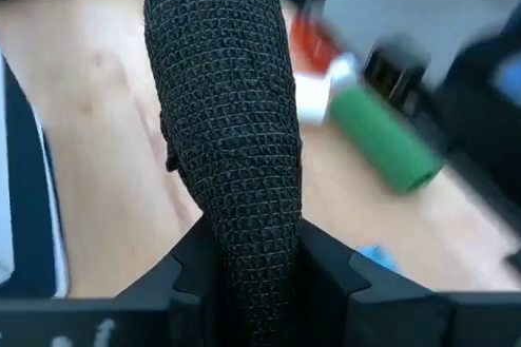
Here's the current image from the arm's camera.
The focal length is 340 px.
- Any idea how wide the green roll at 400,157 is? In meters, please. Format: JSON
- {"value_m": 0.040}
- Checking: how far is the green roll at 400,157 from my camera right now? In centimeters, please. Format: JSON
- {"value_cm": 26.7}
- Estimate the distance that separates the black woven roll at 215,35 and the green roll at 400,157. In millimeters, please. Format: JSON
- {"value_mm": 240}
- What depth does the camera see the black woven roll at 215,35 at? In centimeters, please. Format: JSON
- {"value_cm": 7.9}
